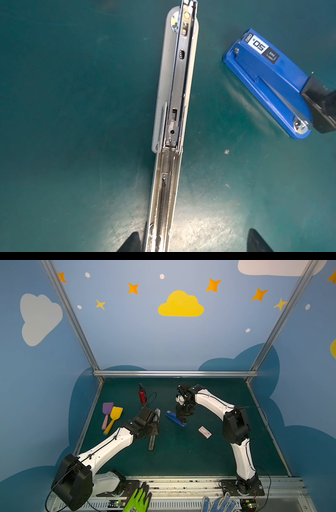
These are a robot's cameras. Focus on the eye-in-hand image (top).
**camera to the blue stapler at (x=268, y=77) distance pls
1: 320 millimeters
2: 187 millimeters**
2

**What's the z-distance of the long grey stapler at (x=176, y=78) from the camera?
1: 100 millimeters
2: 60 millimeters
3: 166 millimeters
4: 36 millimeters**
3

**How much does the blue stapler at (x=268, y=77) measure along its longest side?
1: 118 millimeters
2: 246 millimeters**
1

